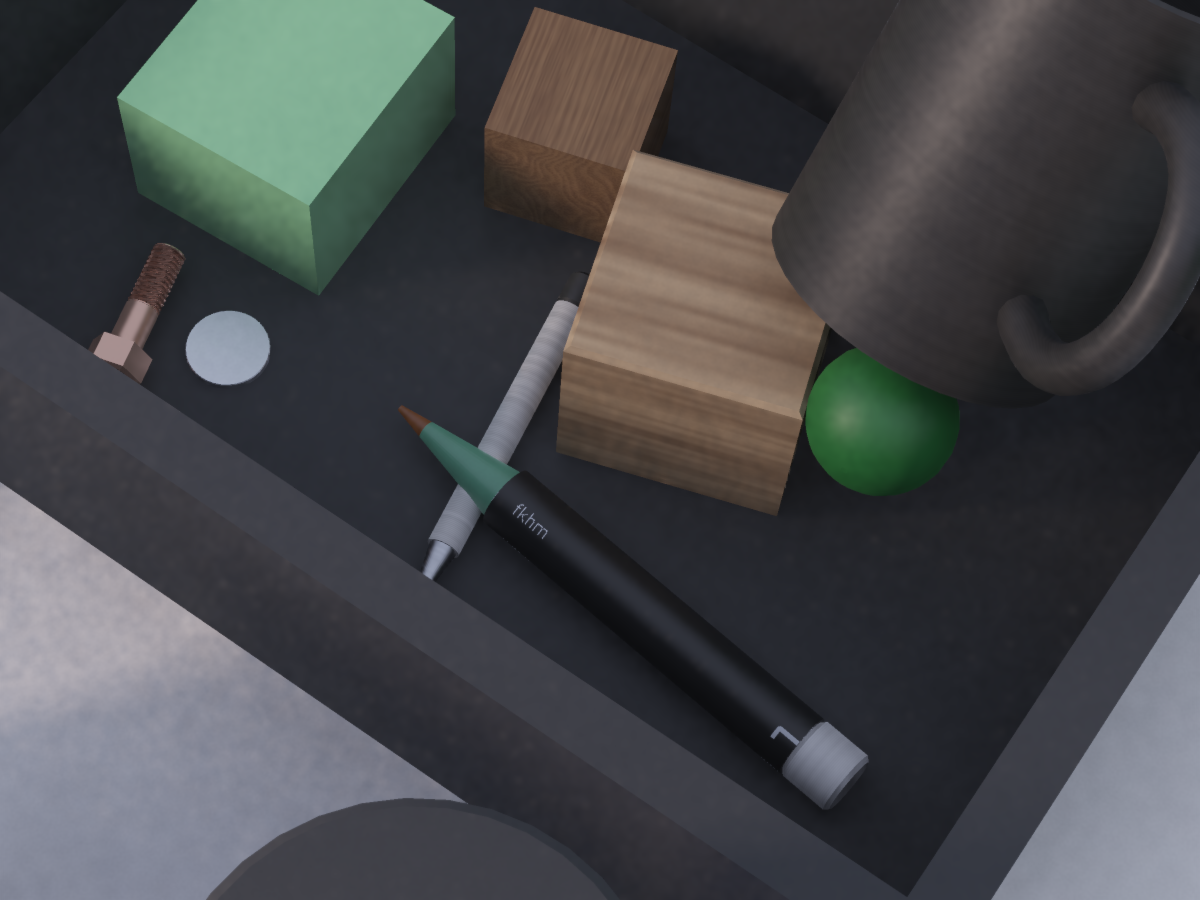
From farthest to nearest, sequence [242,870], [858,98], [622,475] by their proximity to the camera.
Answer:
[622,475], [858,98], [242,870]

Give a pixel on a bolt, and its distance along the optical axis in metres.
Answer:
[140,314], 0.587 metres

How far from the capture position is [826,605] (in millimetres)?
575

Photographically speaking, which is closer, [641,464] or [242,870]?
[242,870]

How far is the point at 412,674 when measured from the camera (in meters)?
0.505

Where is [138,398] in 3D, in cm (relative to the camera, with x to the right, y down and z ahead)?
(-9.0, -1.0, 50.9)

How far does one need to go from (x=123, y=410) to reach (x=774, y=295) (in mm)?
138

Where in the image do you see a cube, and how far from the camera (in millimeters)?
(691, 340), 543 millimeters

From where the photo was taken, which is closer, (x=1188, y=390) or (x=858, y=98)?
(x=858, y=98)

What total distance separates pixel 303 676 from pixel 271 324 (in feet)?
0.292

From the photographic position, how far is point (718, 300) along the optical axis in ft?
1.797

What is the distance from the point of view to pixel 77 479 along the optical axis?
541 millimetres

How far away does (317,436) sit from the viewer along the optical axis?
58.7 centimetres

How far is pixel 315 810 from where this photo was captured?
553 millimetres

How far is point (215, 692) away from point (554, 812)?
0.287 ft

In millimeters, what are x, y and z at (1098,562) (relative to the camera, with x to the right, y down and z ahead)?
(111, 25, 583)

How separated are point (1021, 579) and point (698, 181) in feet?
0.376

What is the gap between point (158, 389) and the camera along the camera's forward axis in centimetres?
59.0

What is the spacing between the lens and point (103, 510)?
0.548m
